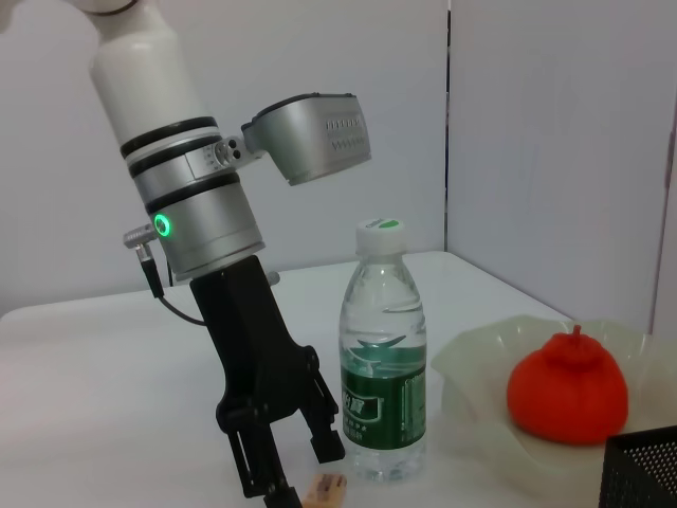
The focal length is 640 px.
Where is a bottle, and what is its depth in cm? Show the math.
Position in the image: (382, 328)
Opposite edges: (382, 219), (382, 481)
Span in pixels = 481 - 219 = 262 px
Physical span ≈ 17.8 cm
Distance = focal length · physical span / span in pixels = 640 · 17.8 / 262 = 43.5 cm
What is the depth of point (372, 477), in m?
0.440
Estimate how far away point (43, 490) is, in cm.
44.8
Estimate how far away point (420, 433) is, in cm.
44.1
